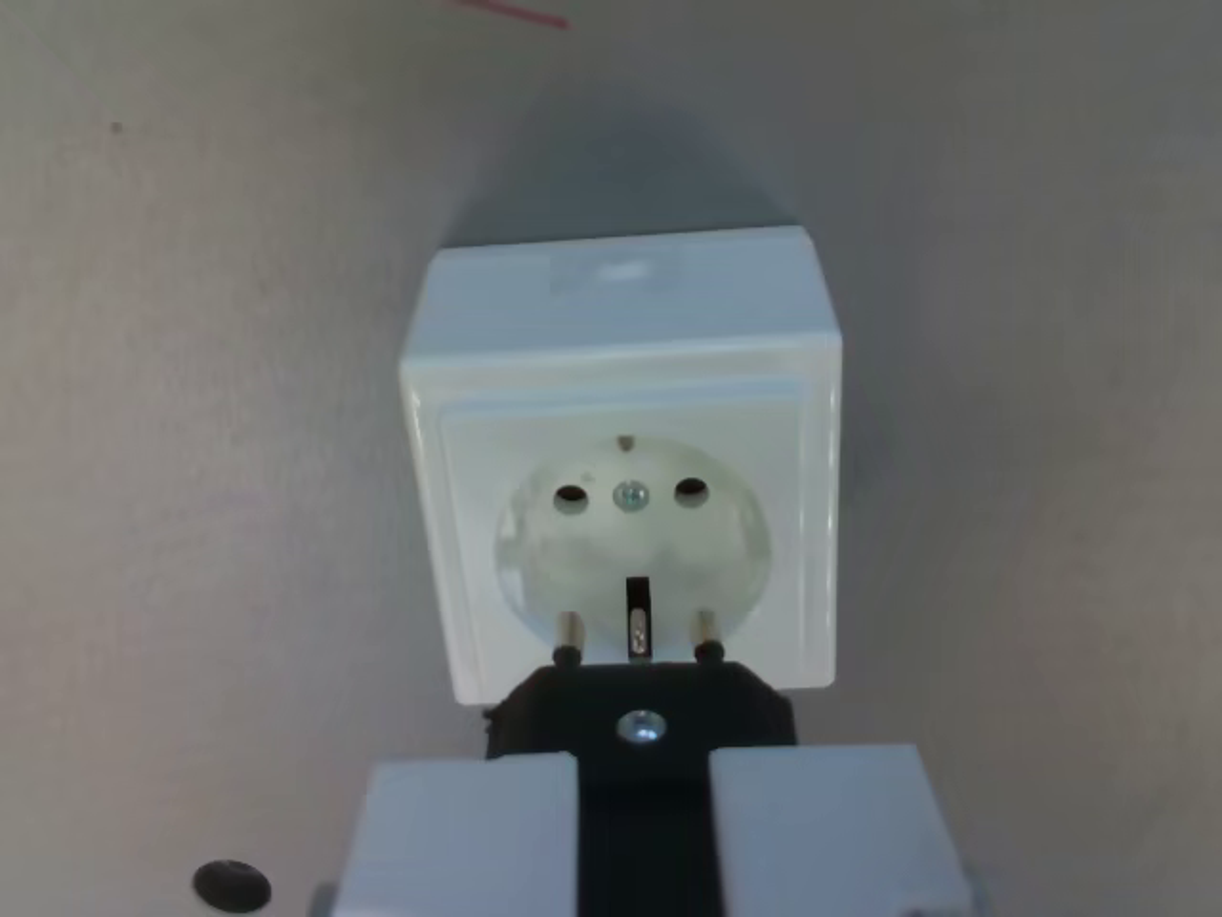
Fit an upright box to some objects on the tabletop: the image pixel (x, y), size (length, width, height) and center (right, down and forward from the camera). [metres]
white power socket: [585, 417]; [0.059, 0.058, 0.051]; [0.003, -0.002, 0.183] m

